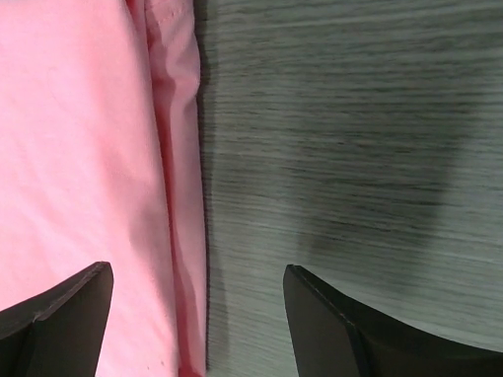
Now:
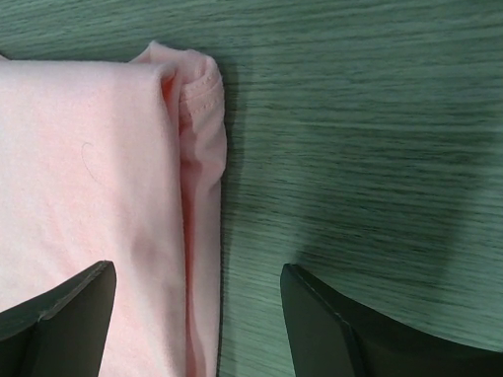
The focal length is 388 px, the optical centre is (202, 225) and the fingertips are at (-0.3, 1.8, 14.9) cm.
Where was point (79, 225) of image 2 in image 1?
[54, 162]
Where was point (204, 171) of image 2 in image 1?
[178, 89]
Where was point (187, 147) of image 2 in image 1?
[158, 63]
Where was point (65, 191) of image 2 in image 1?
[35, 127]
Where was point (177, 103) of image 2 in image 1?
[142, 11]
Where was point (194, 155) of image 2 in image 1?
[166, 71]
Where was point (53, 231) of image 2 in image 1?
[28, 173]
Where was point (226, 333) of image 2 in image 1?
[213, 262]
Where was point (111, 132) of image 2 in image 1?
[76, 51]
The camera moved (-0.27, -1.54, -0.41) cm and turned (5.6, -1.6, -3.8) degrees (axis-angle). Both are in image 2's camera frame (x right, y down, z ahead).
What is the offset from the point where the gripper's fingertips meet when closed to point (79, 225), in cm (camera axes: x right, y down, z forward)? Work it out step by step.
Match in image 1: (54, 162)
Lens distortion: small
Without the rotation = (54, 162) rotated by (-5.6, 1.6, 3.8) degrees = (71, 192)
Disparity in y = 192 − 225 = -33 px
Pixels from centre = 192 − 225 = -33 px
Depth = (focal length × move down − pixels from centre × move ahead) / disparity = (388 × (-1.54) − (-33) × (-0.41)) / (-33) = (-597.52 − 13.53) / (-33) = -611.05 / (-33) = 18.5 cm
Right of the camera = (x − centre x) × depth / focal length = (79 − 202) × 18.5 / 388 = -5.9 cm
Down from the camera = (y − centre y) × depth / focal length = (225 − 225) × 18.5 / 388 = 0.0 cm
Offset = (right, down, depth) − fingertips = (-5.9, 0.0, 18.5) − (-0.3, 1.8, 14.9) = (-5.6, -1.8, 3.6) cm
Would closing now pinch that exact spot? no
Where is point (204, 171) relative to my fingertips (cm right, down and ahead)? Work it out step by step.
Match in image 1: (178, 89)
Lens distortion: small
Without the rotation = (178, 89) rotated by (-5.6, 1.6, 3.8) degrees = (197, 130)
Disparity in y = 130 − 171 = -41 px
Pixels from centre = 130 − 225 = -95 px
Depth = (focal length × move down − pixels from centre × move ahead) / disparity = (388 × (-1.54) − (-95) × (-0.41)) / (-41) = (-597.52 − 38.95) / (-41) = -636.47 / (-41) = 15.5 cm
Right of the camera = (x − centre x) × depth / focal length = (204 − 202) × 15.5 / 388 = 0.1 cm
Down from the camera = (y − centre y) × depth / focal length = (171 − 225) × 15.5 / 388 = -2.2 cm
Offset = (right, down, depth) − fingertips = (0.1, -2.2, 15.5) − (-0.3, 1.8, 14.9) = (0.4, -4.0, 0.6) cm
Would closing now pinch that exact spot? no
